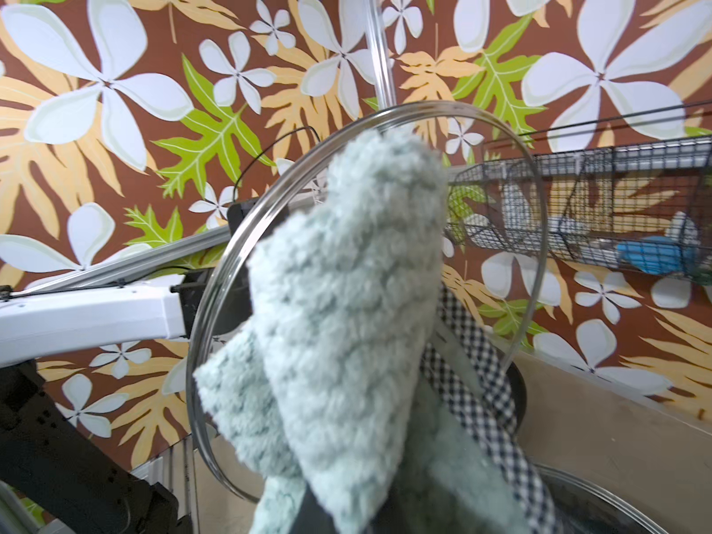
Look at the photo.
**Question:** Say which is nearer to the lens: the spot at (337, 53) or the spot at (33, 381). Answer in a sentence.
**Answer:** Comparing the spot at (337, 53) with the spot at (33, 381), the nearer to the camera is the spot at (33, 381).

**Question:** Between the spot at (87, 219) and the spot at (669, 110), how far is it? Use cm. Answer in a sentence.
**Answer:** The direct distance between the spot at (669, 110) and the spot at (87, 219) works out to 91.6 centimeters.

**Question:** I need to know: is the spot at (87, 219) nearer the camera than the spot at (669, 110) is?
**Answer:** no

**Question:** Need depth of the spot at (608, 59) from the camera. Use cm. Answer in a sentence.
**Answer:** The spot at (608, 59) appears at a camera distance of 43.7 centimeters.

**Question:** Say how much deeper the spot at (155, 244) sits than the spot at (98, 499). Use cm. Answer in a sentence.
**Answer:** The depth of the spot at (155, 244) exceeds that of the spot at (98, 499) by 24.9 centimeters.

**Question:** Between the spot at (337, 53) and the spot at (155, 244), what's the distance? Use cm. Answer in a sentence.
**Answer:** distance from the spot at (337, 53) to the spot at (155, 244) is roughly 59.4 centimeters

